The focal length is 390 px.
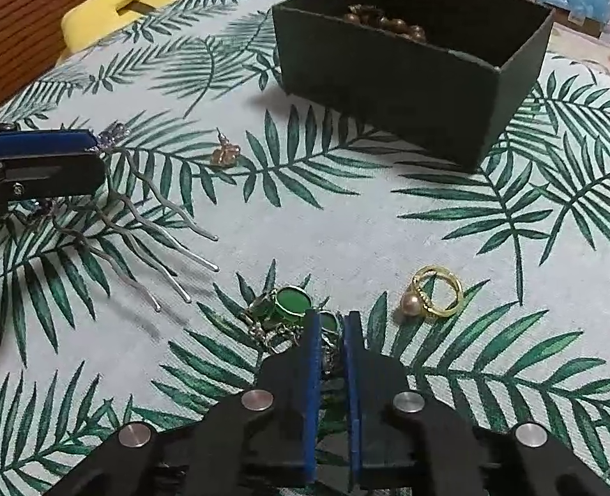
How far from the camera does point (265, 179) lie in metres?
0.18

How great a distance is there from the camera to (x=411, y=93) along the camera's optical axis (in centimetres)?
16.6

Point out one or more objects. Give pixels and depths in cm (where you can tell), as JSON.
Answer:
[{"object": "small gold earring", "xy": [224, 155], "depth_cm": 19.2}, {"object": "gold pearl ring", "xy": [434, 294]}, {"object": "green stone earring", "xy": [293, 304], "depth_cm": 14.0}]

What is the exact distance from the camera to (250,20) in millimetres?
308

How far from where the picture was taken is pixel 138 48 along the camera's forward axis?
304mm

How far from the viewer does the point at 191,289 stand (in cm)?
15.0

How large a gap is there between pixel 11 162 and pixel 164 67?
0.613 ft

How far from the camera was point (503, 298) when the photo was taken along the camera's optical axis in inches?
5.27

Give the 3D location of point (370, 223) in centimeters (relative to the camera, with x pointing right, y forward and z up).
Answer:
(2.7, 16.1, 1.0)

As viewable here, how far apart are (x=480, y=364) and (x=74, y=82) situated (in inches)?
14.22

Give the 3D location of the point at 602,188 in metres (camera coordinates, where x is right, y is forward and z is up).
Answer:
(0.154, 0.161, 0.029)

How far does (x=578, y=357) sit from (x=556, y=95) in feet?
0.61

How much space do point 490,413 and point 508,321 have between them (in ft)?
0.12

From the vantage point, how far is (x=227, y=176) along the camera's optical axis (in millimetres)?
187

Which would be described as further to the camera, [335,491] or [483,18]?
[483,18]

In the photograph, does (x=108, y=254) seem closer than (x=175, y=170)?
Yes

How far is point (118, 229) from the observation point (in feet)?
0.57

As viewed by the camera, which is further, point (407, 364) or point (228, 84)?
point (228, 84)
